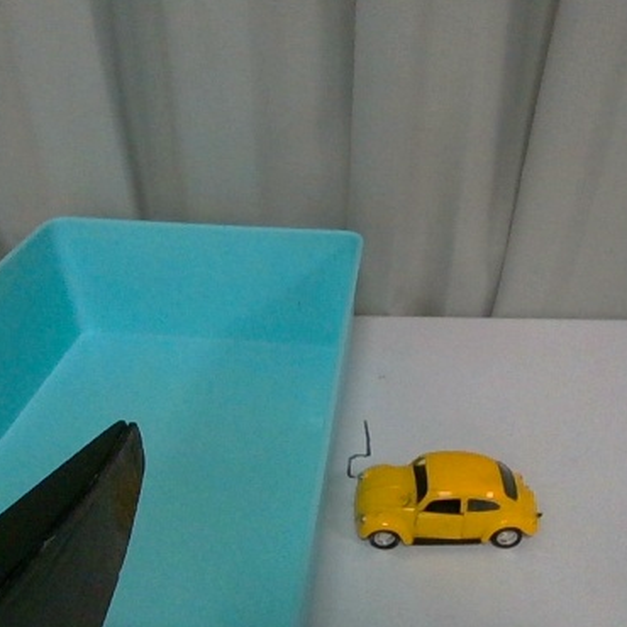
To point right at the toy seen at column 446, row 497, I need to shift 0.05 m right and 0.22 m down.
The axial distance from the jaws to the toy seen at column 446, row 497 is 0.18 m.
